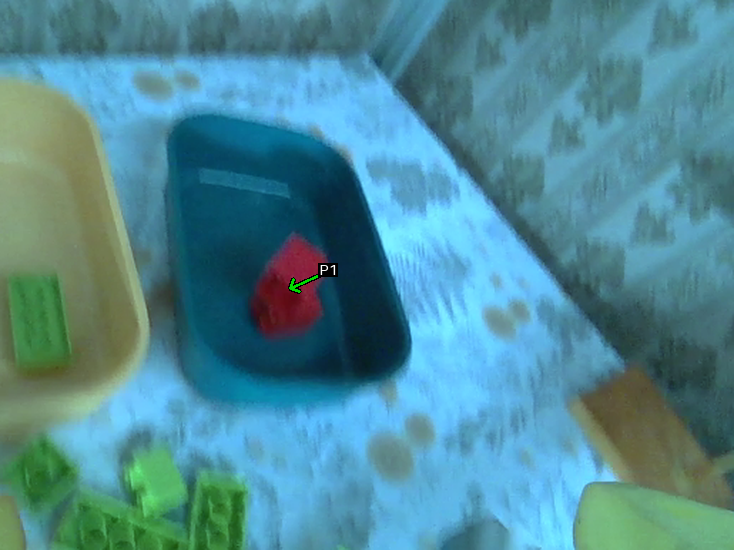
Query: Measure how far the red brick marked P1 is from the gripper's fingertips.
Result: 294 mm
